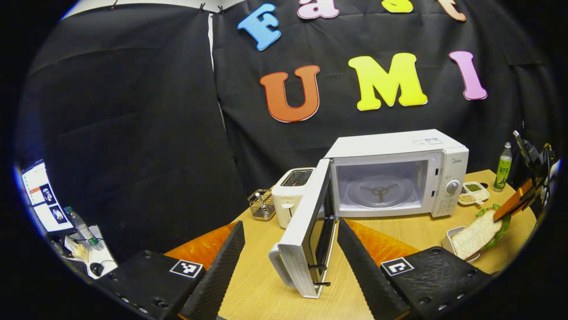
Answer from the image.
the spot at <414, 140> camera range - 0.443 metres
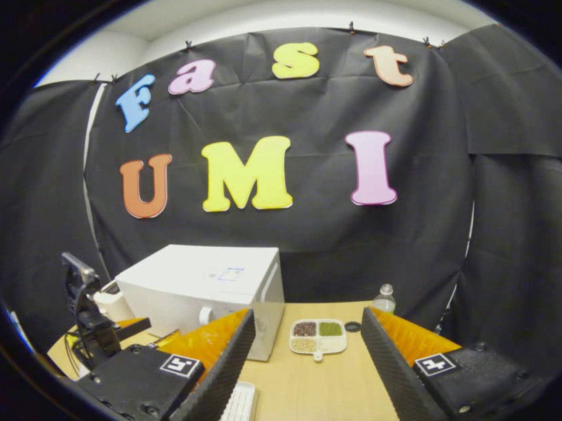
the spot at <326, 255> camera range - 0.773 metres
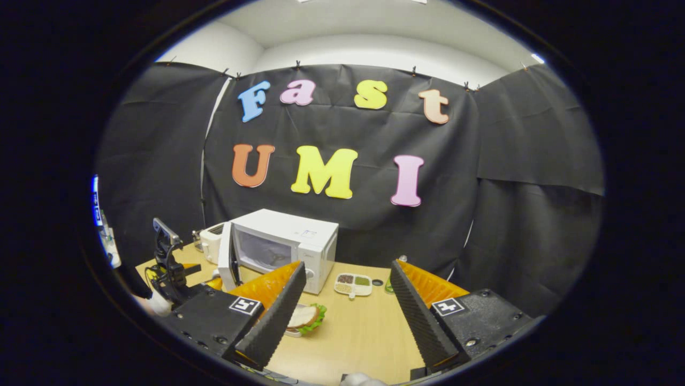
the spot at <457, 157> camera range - 0.822 metres
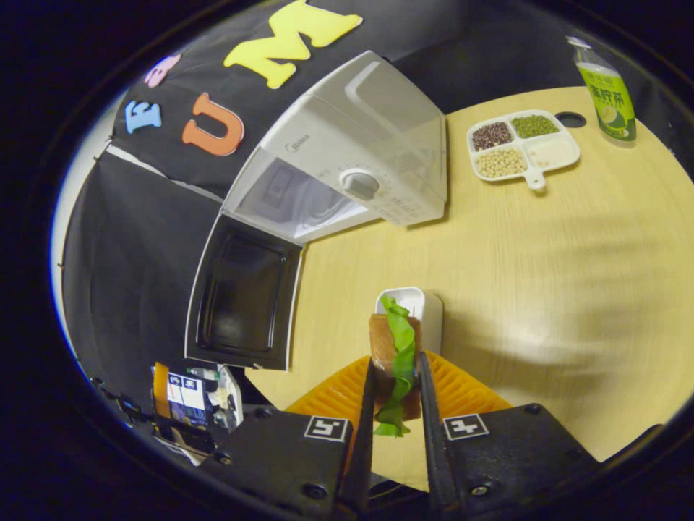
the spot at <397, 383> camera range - 0.110 metres
